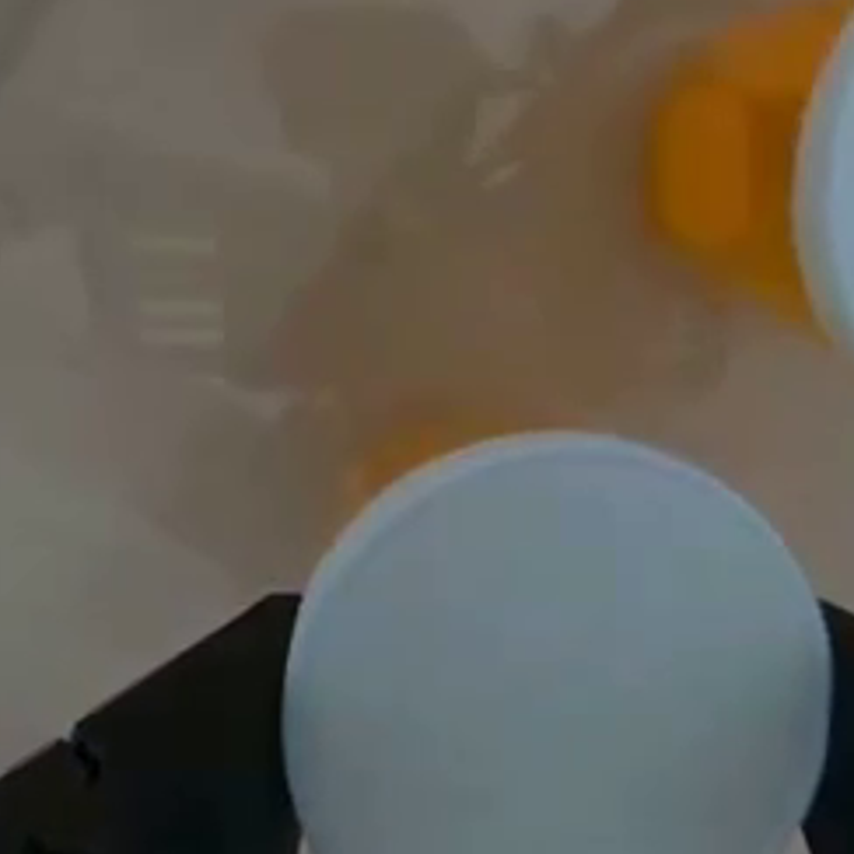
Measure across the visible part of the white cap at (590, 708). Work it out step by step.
True size ≈ 4.3 cm
Endpoints: (285, 708), (827, 708)
Size in the image = 827 − 285 = 542 px
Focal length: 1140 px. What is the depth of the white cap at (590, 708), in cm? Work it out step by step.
Distance from the camera = focal length × true size ÷ size in the image = 1140 × 4.3 ÷ 542 = 9.0 cm
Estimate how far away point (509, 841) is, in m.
0.09
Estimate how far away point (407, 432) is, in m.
0.16
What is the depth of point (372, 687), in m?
0.09
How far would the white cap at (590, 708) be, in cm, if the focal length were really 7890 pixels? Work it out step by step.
Distance from the camera = focal length × true size ÷ size in the image = 7890 × 4.3 ÷ 542 = 62.6 cm
